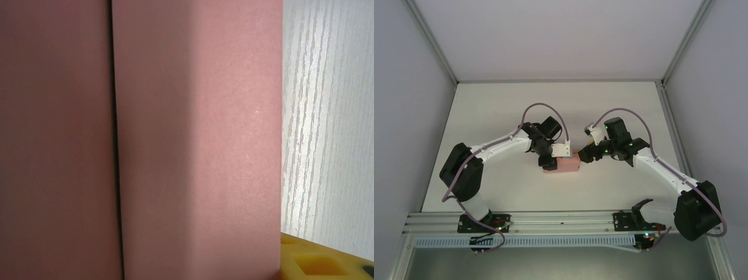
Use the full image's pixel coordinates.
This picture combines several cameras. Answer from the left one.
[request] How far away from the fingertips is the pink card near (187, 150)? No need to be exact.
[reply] 5 cm.
